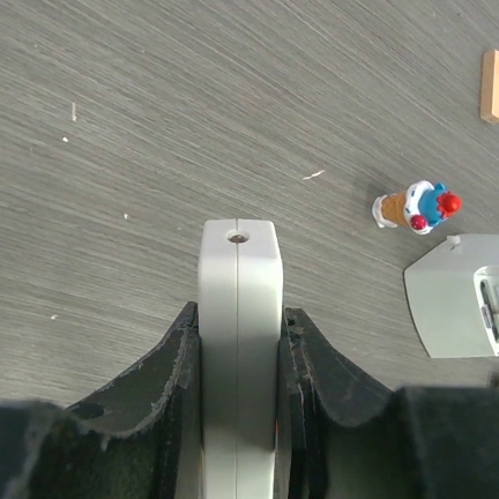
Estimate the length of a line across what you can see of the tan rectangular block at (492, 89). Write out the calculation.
Actual size ≈ 8.1 cm
Edges: (491, 123), (495, 50)
Size in pixels = sqrt((495 - 491)^2 + (123 - 50)^2) = 73 px
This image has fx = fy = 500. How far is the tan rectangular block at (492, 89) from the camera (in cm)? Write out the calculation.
Distance from the camera = focal length * actual size / size in pixels = 500 * 8.1 / 73 = 55.5 cm
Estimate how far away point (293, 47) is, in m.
0.39
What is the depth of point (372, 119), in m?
0.44
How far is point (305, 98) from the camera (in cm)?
39.5
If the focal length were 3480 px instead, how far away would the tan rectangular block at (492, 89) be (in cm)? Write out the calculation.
Distance from the camera = focal length * actual size / size in pixels = 3480 * 8.1 / 73 = 386.1 cm
